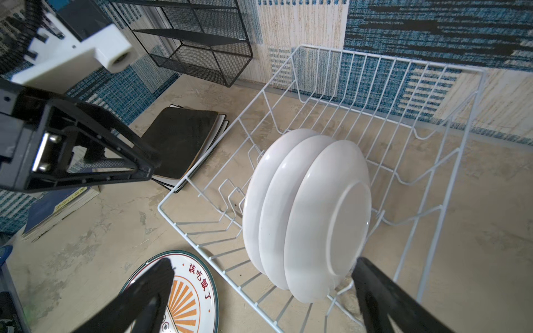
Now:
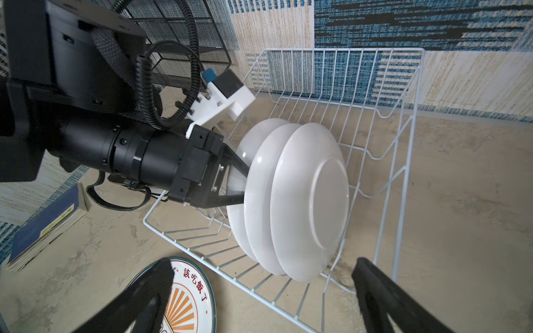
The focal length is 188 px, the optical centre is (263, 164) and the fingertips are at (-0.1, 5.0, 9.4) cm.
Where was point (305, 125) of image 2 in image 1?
[336, 142]
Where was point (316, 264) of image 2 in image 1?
[323, 285]
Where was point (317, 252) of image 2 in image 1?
[327, 276]
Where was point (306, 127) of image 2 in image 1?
[337, 144]
